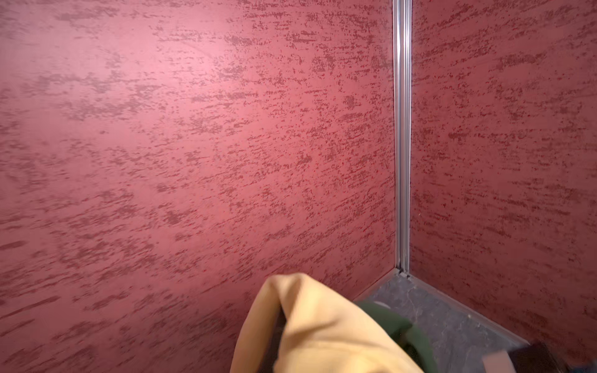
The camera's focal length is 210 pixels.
Compared with the surface at (264,124), is the surface at (187,107) farther from the camera? Answer yes or no.
Answer:
no
please estimate depth for the surface at (283,203)
Tell me briefly.
Answer:
Roughly 474 millimetres.
Say the depth of the surface at (333,44). Tell me briefly.
Answer:
468 millimetres or so.
Taking 800 millimetres as the threshold, is the surface at (376,74) beyond it from the camera? Answer yes or no.
Answer:
no
